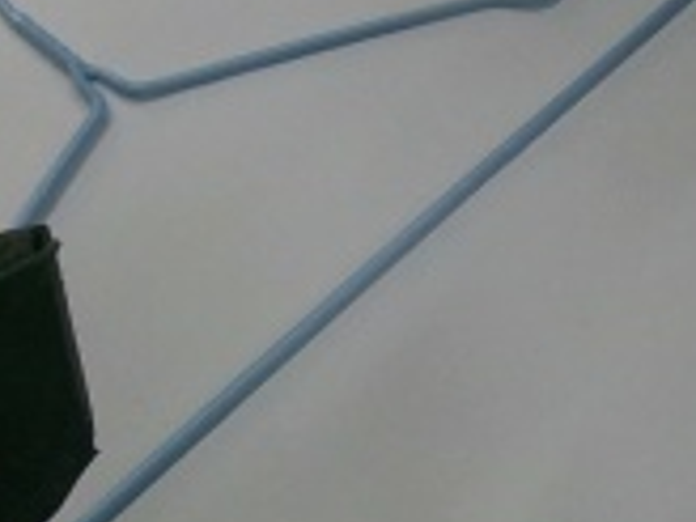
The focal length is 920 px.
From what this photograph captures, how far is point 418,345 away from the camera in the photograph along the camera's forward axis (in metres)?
0.251

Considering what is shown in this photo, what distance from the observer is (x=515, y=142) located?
293 millimetres

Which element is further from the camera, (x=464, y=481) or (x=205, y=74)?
(x=205, y=74)

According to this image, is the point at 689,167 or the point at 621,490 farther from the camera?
the point at 689,167

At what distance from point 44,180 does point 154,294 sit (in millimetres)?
52

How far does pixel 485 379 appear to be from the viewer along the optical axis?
0.801ft

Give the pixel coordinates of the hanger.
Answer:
[290, 328]

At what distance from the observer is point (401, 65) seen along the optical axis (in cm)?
31.5

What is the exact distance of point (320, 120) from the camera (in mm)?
301

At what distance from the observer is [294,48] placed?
317 millimetres

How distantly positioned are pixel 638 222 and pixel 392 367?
0.091 m

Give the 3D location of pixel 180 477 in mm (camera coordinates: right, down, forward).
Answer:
(-40, 53, 231)

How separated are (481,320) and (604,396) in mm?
40

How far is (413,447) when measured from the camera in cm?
23.3

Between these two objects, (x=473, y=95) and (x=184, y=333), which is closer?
(x=184, y=333)

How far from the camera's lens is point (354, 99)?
1.006 ft

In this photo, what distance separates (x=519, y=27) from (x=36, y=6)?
16.2cm

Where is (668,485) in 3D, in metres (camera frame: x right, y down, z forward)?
(0.082, 0.058, 0.224)
